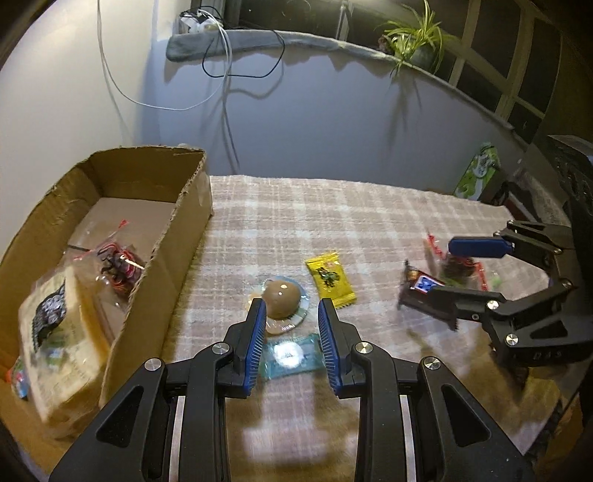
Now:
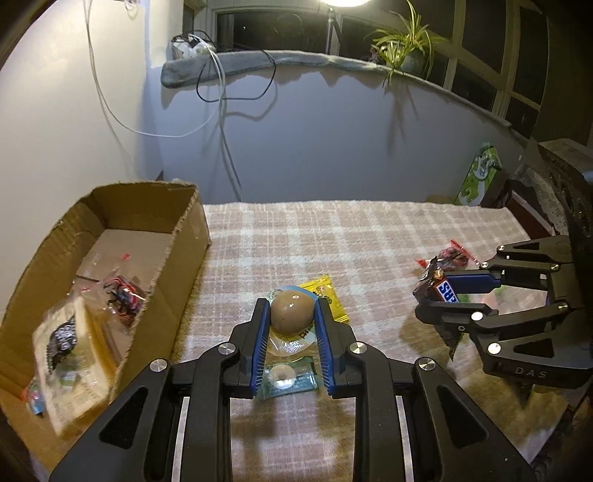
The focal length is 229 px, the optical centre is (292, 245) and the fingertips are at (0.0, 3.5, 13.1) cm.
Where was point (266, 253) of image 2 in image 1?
[271, 226]
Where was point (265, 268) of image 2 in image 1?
[271, 241]
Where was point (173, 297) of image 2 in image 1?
[174, 265]
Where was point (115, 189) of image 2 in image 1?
[115, 154]
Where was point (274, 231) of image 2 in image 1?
[280, 204]
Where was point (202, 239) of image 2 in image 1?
[206, 208]
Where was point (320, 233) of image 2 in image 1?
[326, 210]
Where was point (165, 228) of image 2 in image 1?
[166, 196]
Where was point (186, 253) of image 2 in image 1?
[189, 221]
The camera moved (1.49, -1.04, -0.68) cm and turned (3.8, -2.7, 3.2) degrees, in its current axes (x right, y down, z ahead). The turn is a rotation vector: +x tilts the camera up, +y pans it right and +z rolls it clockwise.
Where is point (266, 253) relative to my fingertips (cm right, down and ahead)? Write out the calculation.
Same point in image 1: (271, 226)
Lens distortion: small
Corrected for the turn = (271, 226) rotated by (-3.8, 2.7, -3.2) degrees = (281, 242)
Shift in x = 281 - 266 = 15 px
Pixels from centre = 281 - 292 = -11 px
Depth = (focal length * move right - pixels from centre * move ahead) / shift = (229 * 1.49 - (-11) * (-0.68)) / 15 = (341.21 - 7.48) / 15 = 333.73 / 15 = 22.2 cm
Right of the camera = (x - centre x) * depth / focal length = (266 - 292) * 22.2 / 229 = -2.5 cm
Down from the camera = (y - centre y) * depth / focal length = (253 - 245) * 22.2 / 229 = 0.8 cm
From the fingertips = (right, down, depth) - fingertips = (-2.5, 0.8, 22.2) - (0.0, 3.5, 13.1) = (-2.5, -2.7, 9.1) cm
Between the fingers? no
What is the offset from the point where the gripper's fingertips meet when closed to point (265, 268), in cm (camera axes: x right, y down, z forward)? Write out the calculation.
Same point in image 1: (271, 241)
Lens distortion: small
Corrected for the turn = (271, 241) rotated by (-3.8, 2.7, -3.2) degrees = (282, 257)
Shift in x = 282 - 265 = 17 px
Pixels from centre = 282 - 292 = -10 px
Depth = (focal length * move right - pixels from centre * move ahead) / shift = (229 * 1.49 - (-10) * (-0.68)) / 17 = (341.21 - 6.8) / 17 = 334.41 / 17 = 19.7 cm
Right of the camera = (x - centre x) * depth / focal length = (265 - 292) * 19.7 / 229 = -2.3 cm
Down from the camera = (y - centre y) * depth / focal length = (268 - 245) * 19.7 / 229 = 2.0 cm
From the fingertips = (right, down, depth) - fingertips = (-2.3, 2.0, 19.7) - (0.0, 3.5, 13.1) = (-2.3, -1.5, 6.6) cm
Between the fingers? no
